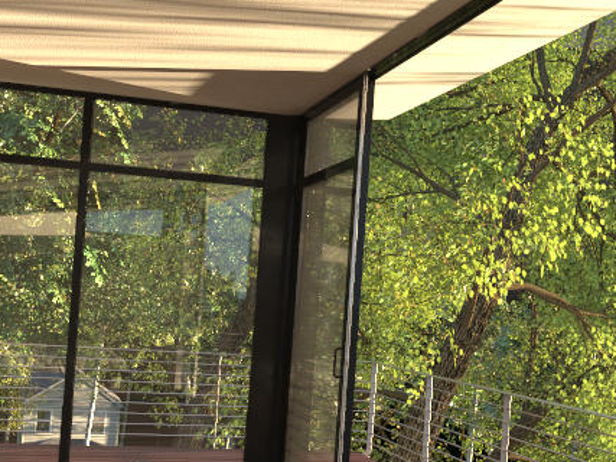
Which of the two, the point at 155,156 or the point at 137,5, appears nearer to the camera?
the point at 137,5

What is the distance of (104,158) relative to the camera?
8.64 m

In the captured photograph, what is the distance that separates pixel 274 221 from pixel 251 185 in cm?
28

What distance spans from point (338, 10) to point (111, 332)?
3931mm

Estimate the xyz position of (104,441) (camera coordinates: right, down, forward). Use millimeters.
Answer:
(-1295, 1363, 8569)

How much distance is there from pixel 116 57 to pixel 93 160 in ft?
8.46

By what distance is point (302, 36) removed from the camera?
5.83 m

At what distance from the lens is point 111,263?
8.63 meters

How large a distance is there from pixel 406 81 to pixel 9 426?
11.0 feet

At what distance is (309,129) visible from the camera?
8.52 metres

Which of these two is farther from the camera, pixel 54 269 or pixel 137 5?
pixel 54 269

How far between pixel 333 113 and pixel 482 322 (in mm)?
5088

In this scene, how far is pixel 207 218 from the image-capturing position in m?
8.75

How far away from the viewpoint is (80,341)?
8.57 metres

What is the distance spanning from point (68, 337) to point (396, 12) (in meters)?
4.03

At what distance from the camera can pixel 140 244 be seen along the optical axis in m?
8.66

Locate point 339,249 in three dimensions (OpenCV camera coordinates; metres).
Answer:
(0.18, 0.10, 7.31)

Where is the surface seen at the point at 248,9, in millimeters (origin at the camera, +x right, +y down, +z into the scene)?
(-219, -862, 5154)

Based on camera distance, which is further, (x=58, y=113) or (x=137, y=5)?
(x=58, y=113)

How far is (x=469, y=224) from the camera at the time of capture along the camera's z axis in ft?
34.9

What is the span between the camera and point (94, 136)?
8.64 m
